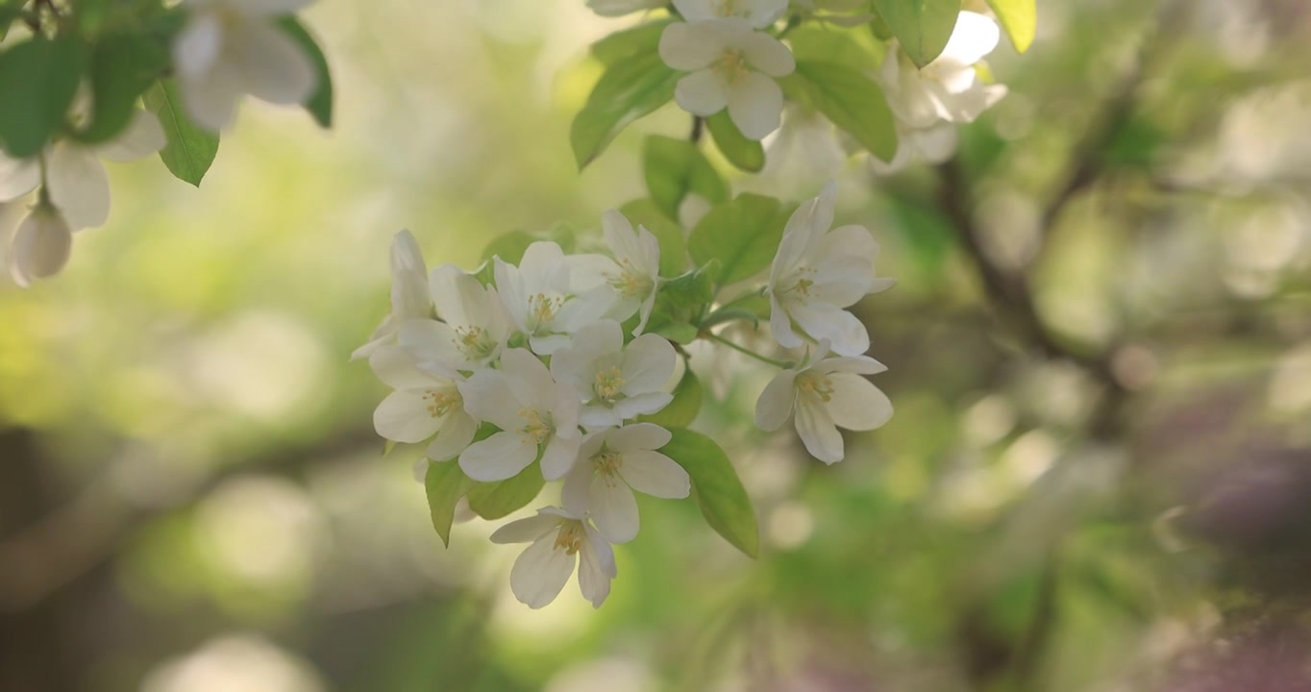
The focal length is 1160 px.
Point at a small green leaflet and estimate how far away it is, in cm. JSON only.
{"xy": [716, 489], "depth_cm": 28.3}
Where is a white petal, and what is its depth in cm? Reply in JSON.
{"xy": [78, 185], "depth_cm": 28.0}
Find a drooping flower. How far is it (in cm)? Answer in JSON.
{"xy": [822, 278], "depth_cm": 28.5}
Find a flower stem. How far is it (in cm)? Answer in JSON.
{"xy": [746, 350], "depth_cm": 28.3}
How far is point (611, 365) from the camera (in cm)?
27.0
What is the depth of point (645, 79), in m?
0.310
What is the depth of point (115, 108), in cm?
23.2
